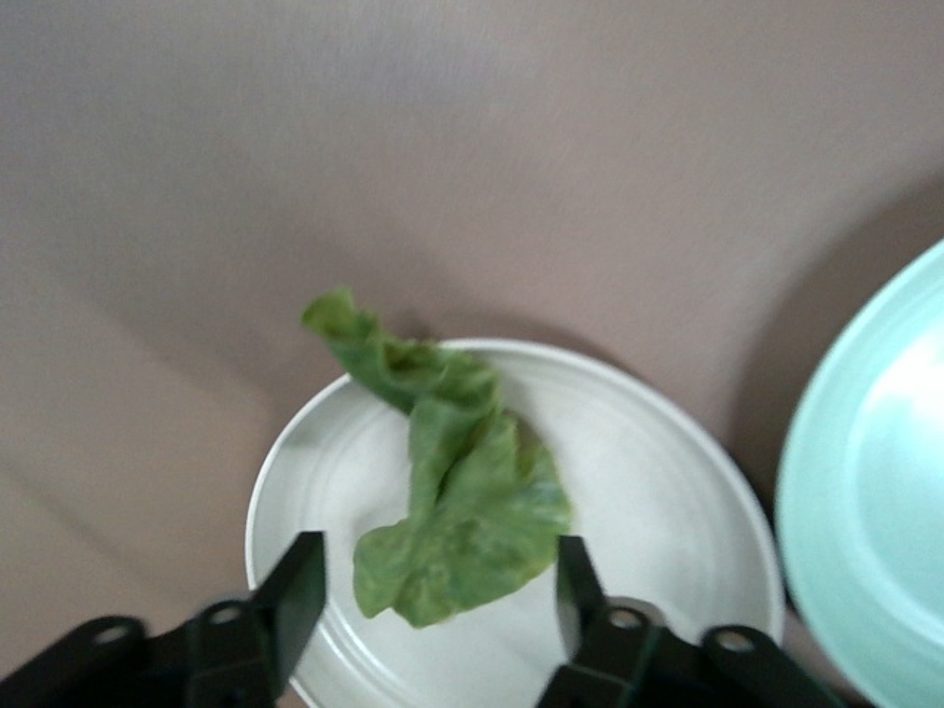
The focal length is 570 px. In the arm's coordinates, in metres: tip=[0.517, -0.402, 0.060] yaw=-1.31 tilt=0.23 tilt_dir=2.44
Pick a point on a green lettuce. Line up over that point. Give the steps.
Green lettuce: pixel (483, 524)
Spot straight below the gripper: (461, 528)
Offset right in the image ≈ 0.008 m
Offset up in the image ≈ 0.002 m
Image right, in the arm's axes = (cos(yaw), sin(yaw)) = (cos(-1.31), sin(-1.31)) = (0.258, -0.966)
Image up, in the arm's axes = (-sin(yaw), cos(yaw)) = (0.966, 0.258)
Move = offset right × image right + offset up × image up = 0.008 × (0.258, -0.966) + 0.002 × (0.966, 0.258) = (0.004, -0.007) m
New position = tip + move = (0.517, -0.402) + (0.004, -0.007) = (0.521, -0.409) m
Distance to move = √(0.004² + (-0.007)²) = 0.008 m
Lined up before the move (within 0.02 m)? 0.008 < 0.02, so yes
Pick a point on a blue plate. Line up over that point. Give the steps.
Blue plate: pixel (860, 493)
Spot straight below the gripper: (461, 528)
Offset right in the image ≈ 0.128 m
Offset up in the image ≈ 0.013 m
Image right, in the arm's axes = (cos(yaw), sin(yaw)) = (cos(-1.31), sin(-1.31)) = (0.258, -0.966)
Image up, in the arm's axes = (-sin(yaw), cos(yaw)) = (0.966, 0.258)
Move = offset right × image right + offset up × image up = 0.128 × (0.258, -0.966) + 0.013 × (0.966, 0.258) = (0.046, -0.120) m
New position = tip + move = (0.517, -0.402) + (0.046, -0.120) = (0.563, -0.522) m
Distance to move = √(0.046² + (-0.120)²) = 0.129 m
Lined up before the move (within 0.02 m)? 0.129 ≥ 0.02, so no
